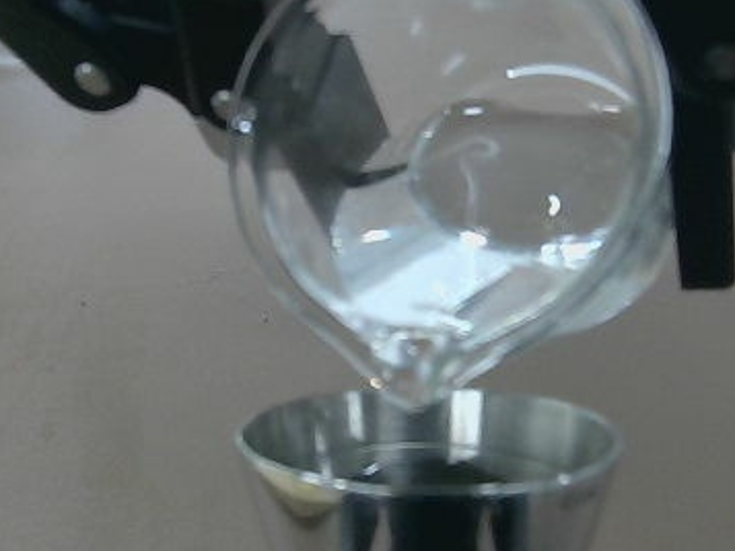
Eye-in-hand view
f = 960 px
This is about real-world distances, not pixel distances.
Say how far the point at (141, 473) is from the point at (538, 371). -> The vector from the point at (141, 473) to the point at (538, 371) has a length of 16.5 cm.
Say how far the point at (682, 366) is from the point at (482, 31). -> The vector from the point at (682, 366) to the point at (482, 31) has a length of 30.6 cm.
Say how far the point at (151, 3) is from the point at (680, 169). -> The vector from the point at (151, 3) to the point at (680, 169) has a length of 7.2 cm.
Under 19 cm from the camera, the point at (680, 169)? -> yep
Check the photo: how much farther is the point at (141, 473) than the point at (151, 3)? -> Behind the point at (151, 3), at a greater camera distance, sits the point at (141, 473), by 23.2 cm.
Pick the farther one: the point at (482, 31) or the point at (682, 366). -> When the point at (482, 31) and the point at (682, 366) are compared by camera distance, the farther is the point at (682, 366).
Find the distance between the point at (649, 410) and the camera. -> The depth of the point at (649, 410) is 37.4 cm.
